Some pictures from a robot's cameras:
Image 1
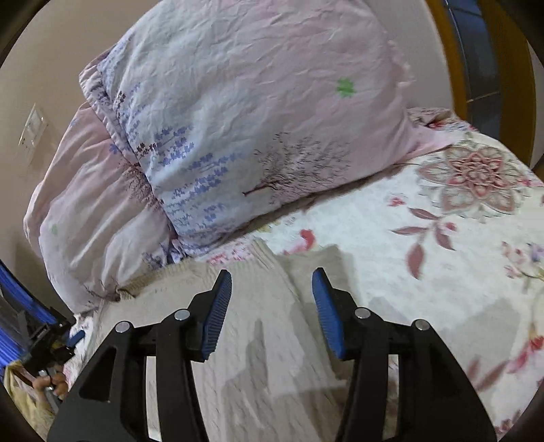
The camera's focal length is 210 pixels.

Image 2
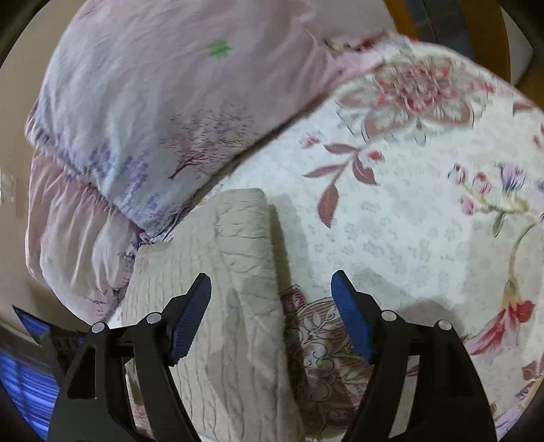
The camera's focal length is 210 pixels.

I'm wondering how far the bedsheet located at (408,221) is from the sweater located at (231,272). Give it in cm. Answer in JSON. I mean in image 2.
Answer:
{"estimate_cm": 12.9}
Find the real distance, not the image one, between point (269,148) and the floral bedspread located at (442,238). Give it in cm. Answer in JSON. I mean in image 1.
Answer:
{"estimate_cm": 21.1}
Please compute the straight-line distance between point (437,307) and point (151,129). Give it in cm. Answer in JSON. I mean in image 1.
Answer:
{"estimate_cm": 35.9}
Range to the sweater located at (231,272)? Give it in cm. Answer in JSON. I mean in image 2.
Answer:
{"estimate_cm": 14.6}
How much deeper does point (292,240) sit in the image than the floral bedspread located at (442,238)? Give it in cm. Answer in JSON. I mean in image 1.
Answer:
{"estimate_cm": 9.6}
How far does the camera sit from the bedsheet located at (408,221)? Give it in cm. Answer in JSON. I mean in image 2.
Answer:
{"estimate_cm": 12.1}
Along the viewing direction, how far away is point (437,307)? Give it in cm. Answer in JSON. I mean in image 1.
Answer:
{"estimate_cm": 12.2}
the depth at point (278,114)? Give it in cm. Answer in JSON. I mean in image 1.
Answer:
{"estimate_cm": 20.1}
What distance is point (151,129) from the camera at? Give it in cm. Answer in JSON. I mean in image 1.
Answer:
{"estimate_cm": 21.8}
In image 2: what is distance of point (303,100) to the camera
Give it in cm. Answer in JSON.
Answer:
{"estimate_cm": 22.3}
